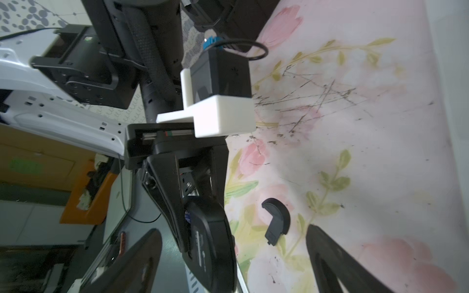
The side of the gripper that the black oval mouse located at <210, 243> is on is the left.
